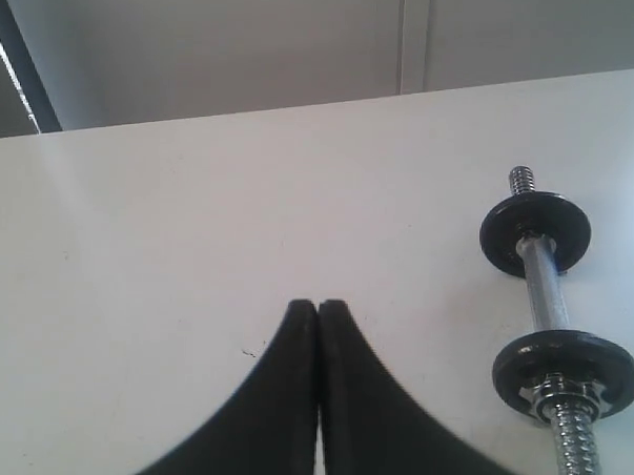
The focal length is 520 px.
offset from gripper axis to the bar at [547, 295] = right 17.8 cm, then down 13.4 cm
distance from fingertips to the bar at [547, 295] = 32.9 cm
